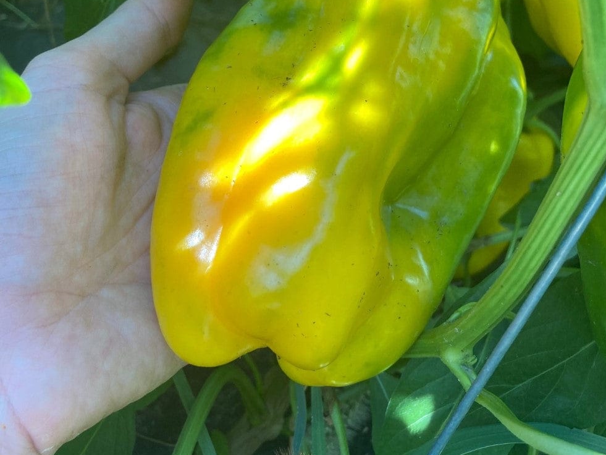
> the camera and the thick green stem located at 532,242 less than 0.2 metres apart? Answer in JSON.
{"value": false}
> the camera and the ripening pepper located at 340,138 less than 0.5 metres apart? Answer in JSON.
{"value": true}
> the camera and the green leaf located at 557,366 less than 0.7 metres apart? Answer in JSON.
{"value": true}
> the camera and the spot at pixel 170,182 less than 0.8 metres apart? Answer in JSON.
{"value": true}
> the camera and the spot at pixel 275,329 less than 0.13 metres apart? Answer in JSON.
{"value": false}
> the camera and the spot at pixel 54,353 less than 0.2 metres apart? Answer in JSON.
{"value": false}
